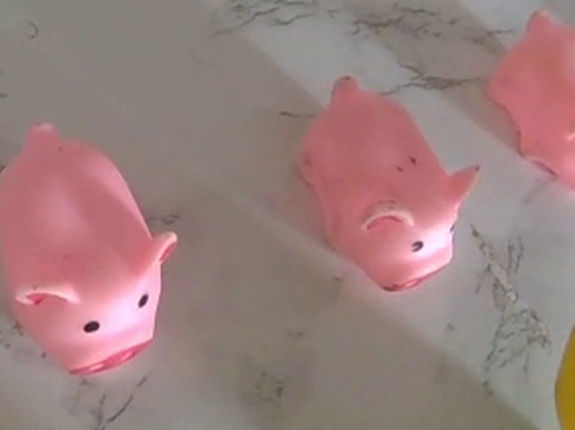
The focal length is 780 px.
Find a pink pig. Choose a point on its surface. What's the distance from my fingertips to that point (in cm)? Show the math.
Where the fingertips would meet: at (221, 359), depth: about 9.5 cm
Pink pig: at (82, 254), depth: about 14.8 cm
Ahead = object depth - fingertip depth = 14.8 - 9.5 = 5.3 cm
Right of the fingertips: about -2.6 cm
Down from the fingertips: about -0.4 cm
Straight-line distance = sqrt(ahead^2 + right^2 + down^2) = sqrt(5.3^2 + (-2.6)^2 + (-0.4)^2) = 5.9 cm
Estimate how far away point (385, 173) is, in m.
0.17
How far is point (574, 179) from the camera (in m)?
0.21
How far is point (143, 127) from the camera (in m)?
0.19
